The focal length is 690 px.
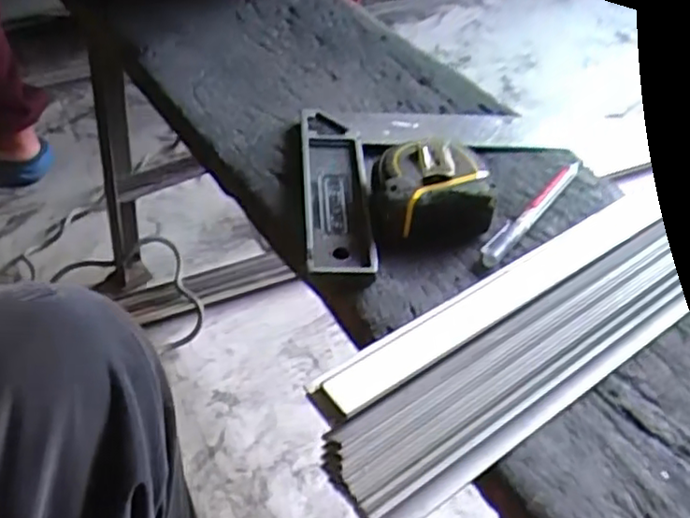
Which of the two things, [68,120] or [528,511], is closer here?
[528,511]

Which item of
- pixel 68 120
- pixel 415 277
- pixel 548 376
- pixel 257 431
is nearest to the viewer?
pixel 548 376

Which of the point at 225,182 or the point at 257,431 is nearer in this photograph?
the point at 225,182

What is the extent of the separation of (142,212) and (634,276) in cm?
79.6

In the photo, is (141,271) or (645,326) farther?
(141,271)

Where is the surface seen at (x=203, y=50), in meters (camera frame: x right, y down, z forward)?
(-0.128, -0.189, 0.621)

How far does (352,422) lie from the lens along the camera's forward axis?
365 mm

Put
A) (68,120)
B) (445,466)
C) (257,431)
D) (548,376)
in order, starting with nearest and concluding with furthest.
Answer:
(445,466)
(548,376)
(257,431)
(68,120)

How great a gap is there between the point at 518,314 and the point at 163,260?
0.635 meters

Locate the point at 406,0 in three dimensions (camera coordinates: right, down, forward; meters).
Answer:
(0.133, -0.563, 1.495)

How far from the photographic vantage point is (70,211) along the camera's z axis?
1.030 meters

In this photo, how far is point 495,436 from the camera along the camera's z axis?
0.364m

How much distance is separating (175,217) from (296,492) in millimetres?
479

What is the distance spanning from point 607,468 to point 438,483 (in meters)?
0.094

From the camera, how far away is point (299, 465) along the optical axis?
2.559 feet

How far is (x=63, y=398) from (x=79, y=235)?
0.799m

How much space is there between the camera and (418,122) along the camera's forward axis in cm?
56.2

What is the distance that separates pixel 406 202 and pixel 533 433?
0.165 meters

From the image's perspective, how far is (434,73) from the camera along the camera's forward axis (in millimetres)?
619

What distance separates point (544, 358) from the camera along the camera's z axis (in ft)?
1.291

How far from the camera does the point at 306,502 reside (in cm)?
75.2

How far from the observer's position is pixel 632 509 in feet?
1.157

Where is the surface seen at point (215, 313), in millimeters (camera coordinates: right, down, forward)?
(-173, 73, 920)
